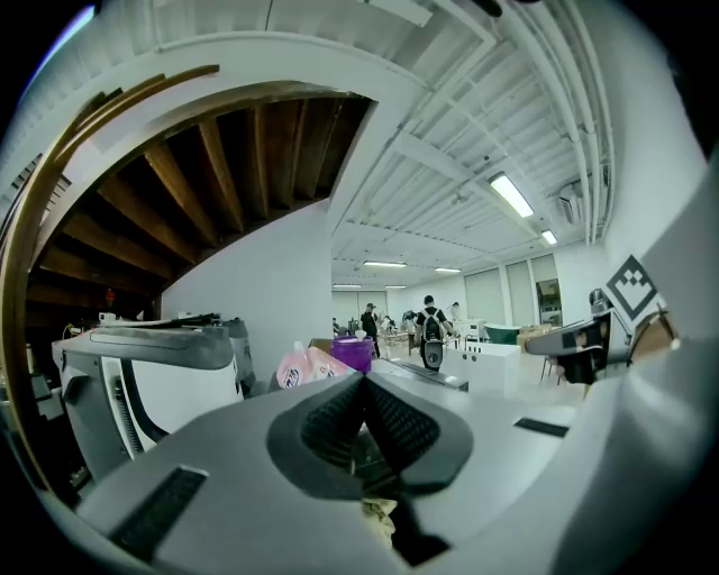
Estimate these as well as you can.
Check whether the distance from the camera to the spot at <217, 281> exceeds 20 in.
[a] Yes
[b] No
[a]
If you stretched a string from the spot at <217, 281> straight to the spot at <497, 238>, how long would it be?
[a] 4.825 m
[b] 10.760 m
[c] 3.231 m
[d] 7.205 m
[a]
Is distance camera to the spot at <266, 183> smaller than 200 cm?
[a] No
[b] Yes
[b]
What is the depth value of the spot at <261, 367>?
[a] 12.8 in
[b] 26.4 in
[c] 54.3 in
[c]
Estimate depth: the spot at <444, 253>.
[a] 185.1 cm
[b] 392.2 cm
[b]
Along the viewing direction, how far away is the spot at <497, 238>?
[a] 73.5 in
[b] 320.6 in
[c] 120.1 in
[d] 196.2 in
[c]
